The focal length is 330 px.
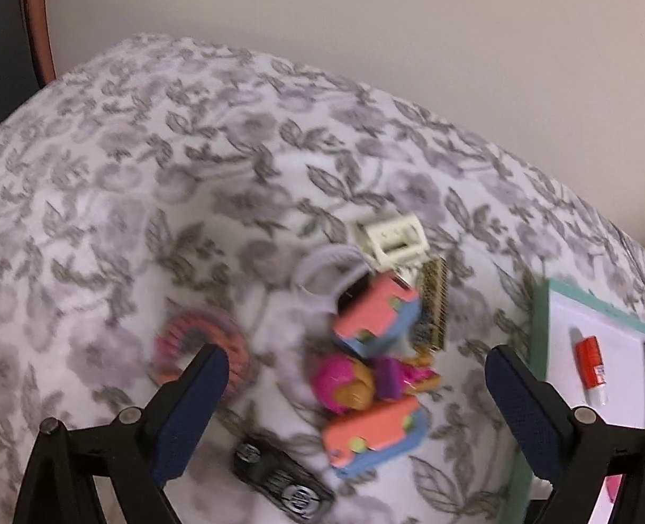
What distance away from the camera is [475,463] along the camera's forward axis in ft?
0.635

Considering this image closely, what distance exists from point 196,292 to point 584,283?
0.415 m

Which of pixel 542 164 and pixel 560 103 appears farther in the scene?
pixel 542 164

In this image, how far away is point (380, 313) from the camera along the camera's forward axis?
233mm

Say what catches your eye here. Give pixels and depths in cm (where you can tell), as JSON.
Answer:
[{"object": "round pink case", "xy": [198, 343]}, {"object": "pink toy", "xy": [350, 383], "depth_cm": 18.7}, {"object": "cream plug adapter", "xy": [394, 238], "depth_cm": 26.3}, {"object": "gold comb", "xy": [432, 311], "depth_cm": 24.0}]

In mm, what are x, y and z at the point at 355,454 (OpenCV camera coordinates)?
(18, 122, 179)

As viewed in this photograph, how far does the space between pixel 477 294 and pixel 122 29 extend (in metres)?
0.958

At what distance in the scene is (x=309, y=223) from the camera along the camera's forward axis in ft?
0.955

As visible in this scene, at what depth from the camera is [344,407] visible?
0.190 meters

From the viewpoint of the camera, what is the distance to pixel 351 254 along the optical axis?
256 mm

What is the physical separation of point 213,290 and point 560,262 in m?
0.367

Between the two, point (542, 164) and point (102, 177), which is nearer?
point (102, 177)

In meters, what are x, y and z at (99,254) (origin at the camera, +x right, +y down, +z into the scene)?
(-0.206, -0.006, 0.248)

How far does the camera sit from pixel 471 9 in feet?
0.968

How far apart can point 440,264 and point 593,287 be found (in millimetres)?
235

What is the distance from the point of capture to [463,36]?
0.329 m

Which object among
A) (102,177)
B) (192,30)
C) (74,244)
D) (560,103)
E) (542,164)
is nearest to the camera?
(74,244)

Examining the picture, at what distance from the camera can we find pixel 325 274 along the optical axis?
268 mm
